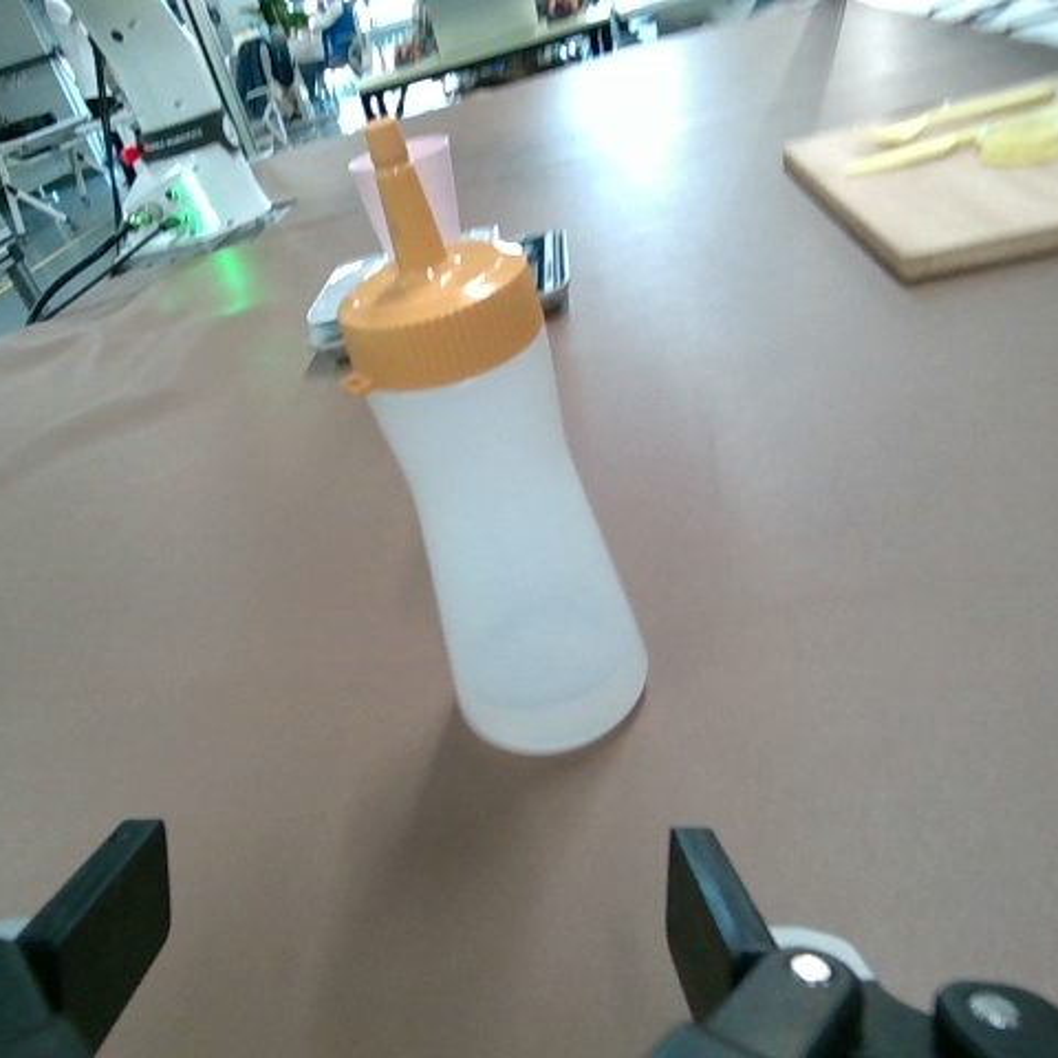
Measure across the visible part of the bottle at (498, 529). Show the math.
True span ≈ 19.6 cm
Edges: (376, 121), (565, 750)
Span in the image = √((565 − 376)² + (750 − 121)²) = 657 px
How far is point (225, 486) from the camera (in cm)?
52.4
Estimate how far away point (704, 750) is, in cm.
27.3
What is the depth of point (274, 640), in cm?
38.2
